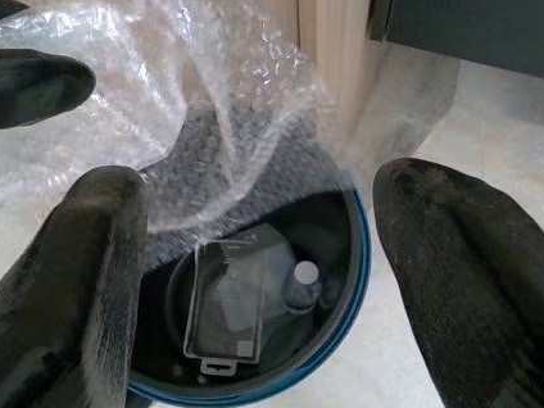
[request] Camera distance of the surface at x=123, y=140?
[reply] 24.1 cm
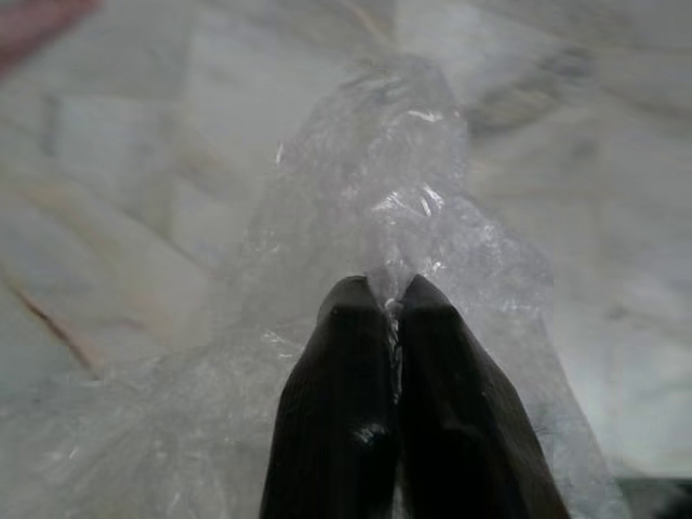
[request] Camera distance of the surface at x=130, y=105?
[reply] 85.8 cm
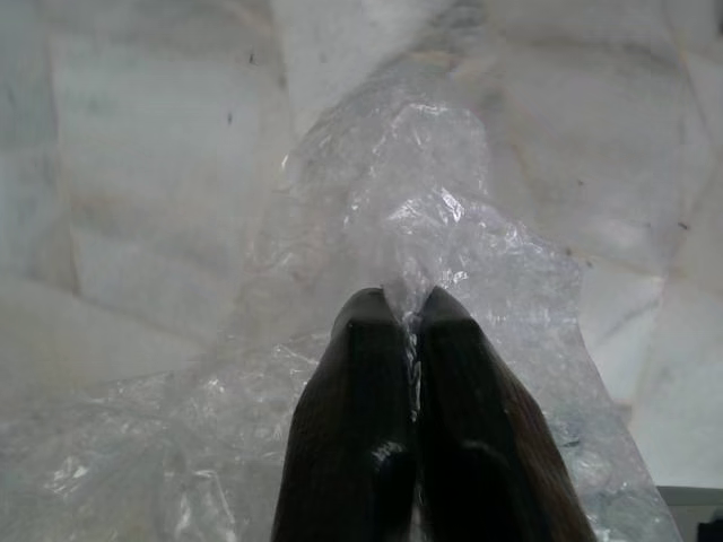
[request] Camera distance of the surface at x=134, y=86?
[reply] 75.9 cm
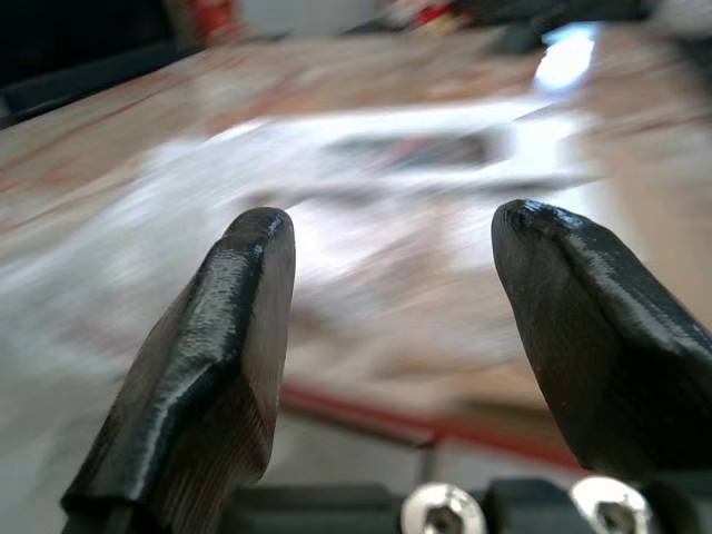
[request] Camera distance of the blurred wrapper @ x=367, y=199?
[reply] 30.4 cm
